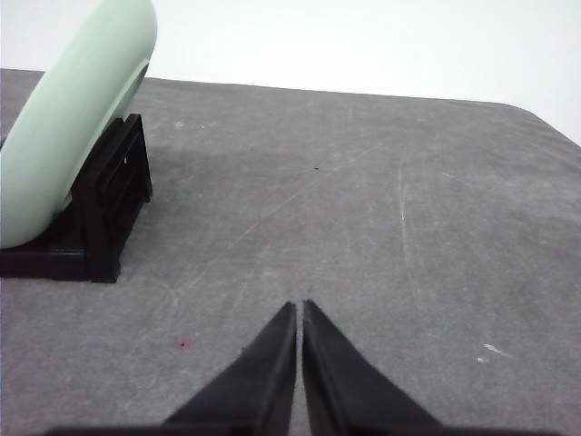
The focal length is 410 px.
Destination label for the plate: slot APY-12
Q: farther from camera: pixel 340,347 than the pale green plate at 64,136? Write 1 for yes and 0 for no.
A: 0
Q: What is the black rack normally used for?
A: Holding dishes upright
Q: Say which is nearer to the lens: pixel 553,114 or pixel 345,321.
A: pixel 345,321
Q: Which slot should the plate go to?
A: The plate should go to slot APY-12.
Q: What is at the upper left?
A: It is a pale green plate standing in a black rack.
Q: In this picture, how far from the camera is pixel 255,241 in inches? Digits only.
A: 13.3
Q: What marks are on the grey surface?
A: Faint scratches and small specks
